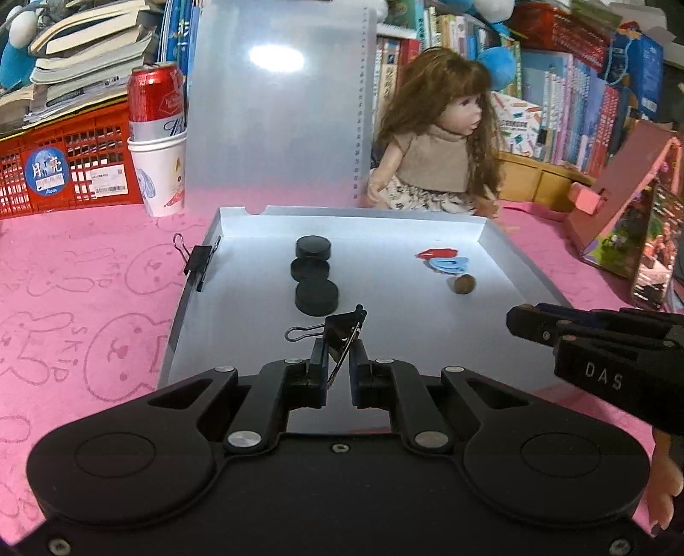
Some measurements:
Of the pink cloth @ column 86, row 308 and the paper cup @ column 160, row 175, which one is farther from the camera?
=> The paper cup
What's the range from the camera to the grey tray @ column 530, row 274, in mm?
=> Roughly 271mm
How distant is the pink cloth @ column 86, row 308 from the red can @ column 156, row 101, in mm?
=> Roughly 214mm
Length of the straight line joining the translucent clipboard @ column 274, row 107 and the paper cup @ column 160, row 175, in mm?
=> Roughly 153mm
i need the depth for the translucent clipboard @ column 274, row 107
(in mm)
=> Roughly 333mm
